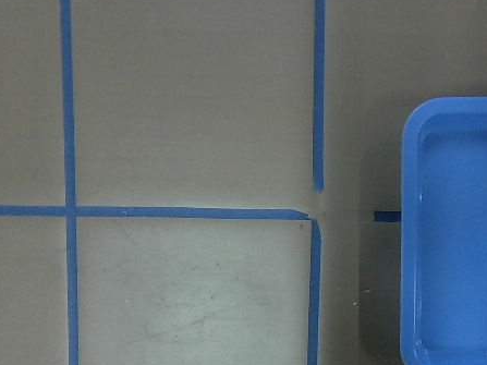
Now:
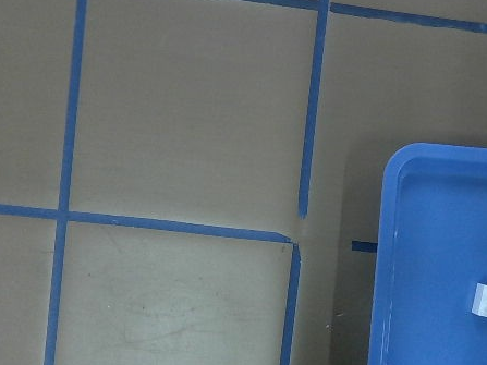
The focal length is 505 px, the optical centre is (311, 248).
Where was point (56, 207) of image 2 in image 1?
[63, 204]
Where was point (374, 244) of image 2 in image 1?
[397, 213]
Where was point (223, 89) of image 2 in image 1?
[222, 61]
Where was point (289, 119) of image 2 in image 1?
[295, 86]
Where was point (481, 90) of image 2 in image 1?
out of view
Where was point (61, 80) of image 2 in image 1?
[54, 69]
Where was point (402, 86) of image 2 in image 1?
[415, 37]
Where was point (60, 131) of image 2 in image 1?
[59, 123]
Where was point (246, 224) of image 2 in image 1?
[260, 204]
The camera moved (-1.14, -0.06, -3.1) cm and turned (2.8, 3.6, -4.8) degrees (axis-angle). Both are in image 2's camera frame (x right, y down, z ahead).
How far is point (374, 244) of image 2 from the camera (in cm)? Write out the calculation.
In image 1: (397, 213)
Lens distortion: small
Corrected for the turn = (397, 213) rotated by (-2.8, -3.6, 4.8) degrees = (366, 244)
Parallax in x = 366 − 374 = -8 px, too small to triangulate
Estimated depth ≈ 53.2 cm
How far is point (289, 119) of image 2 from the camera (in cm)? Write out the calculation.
In image 1: (295, 86)
Lens distortion: small
Corrected for the turn = (295, 86) rotated by (-2.8, -3.6, 4.8) degrees = (276, 110)
Parallax in x = 276 − 289 = -13 px
Pixels from centre = 276 − 311 = -35 px
Depth = (focal length × move right − pixels from centre × move ahead) ÷ parallax = (505 × (-1.14) − (-35) × (-3.1)) ÷ (-13) = (-575.7 − 108.5) ÷ (-13) = -684.2 ÷ (-13) = 52.6 cm
